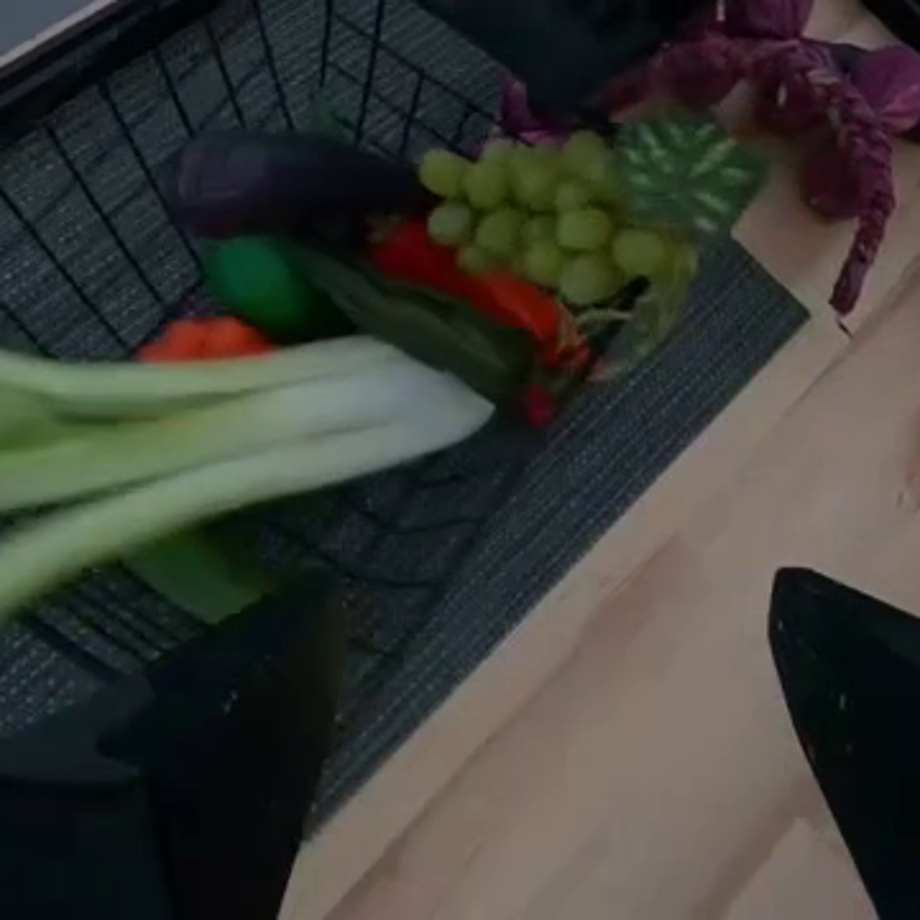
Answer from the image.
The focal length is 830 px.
Q: Looking at the picture, what's the actual width of the dark eggplant at (256,182), in centimeters?
A: 3.8cm
Q: Can you estimate how long the dark eggplant at (256,182) is, in centimeters?
A: 10.2cm
